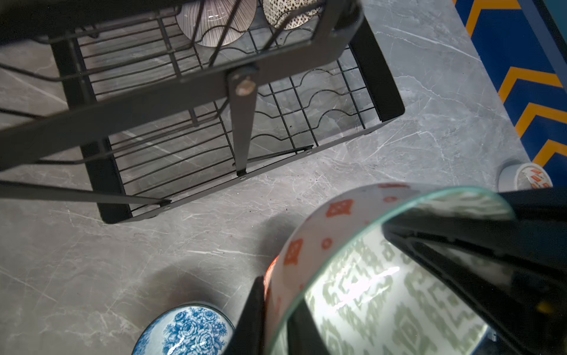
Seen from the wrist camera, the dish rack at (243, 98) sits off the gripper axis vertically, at eight centimetres up.
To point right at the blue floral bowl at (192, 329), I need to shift eleven centimetres to the left and twenty centimetres down.
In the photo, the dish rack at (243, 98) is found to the left of the gripper.
